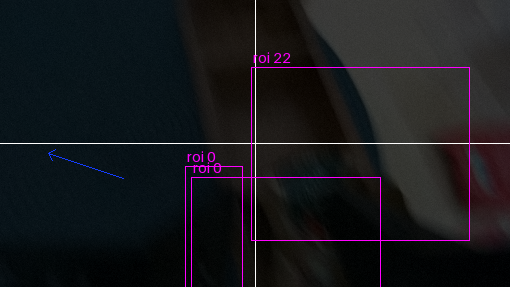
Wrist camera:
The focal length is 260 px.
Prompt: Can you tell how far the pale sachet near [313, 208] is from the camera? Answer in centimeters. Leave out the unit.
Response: 10.8

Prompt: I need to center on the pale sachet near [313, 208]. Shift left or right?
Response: right

